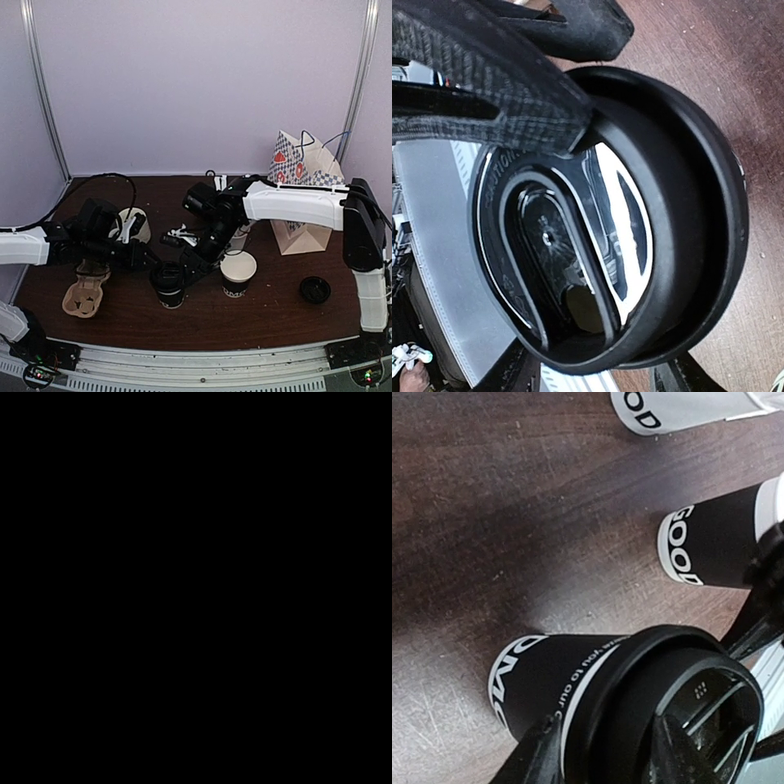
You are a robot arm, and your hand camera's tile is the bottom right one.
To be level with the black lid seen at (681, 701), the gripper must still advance 0.01 meters.
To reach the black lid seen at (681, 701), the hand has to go right.
